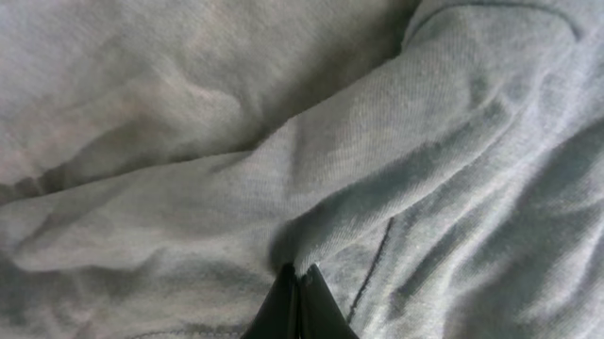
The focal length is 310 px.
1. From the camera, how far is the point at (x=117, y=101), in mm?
around 92 mm
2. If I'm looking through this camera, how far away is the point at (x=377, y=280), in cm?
around 8.8 cm
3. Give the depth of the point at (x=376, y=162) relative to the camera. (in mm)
around 63 mm
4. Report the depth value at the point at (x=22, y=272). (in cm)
around 10.2 cm
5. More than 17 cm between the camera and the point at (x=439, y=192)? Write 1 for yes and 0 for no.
0
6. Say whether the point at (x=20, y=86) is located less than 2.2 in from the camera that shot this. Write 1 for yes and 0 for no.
0
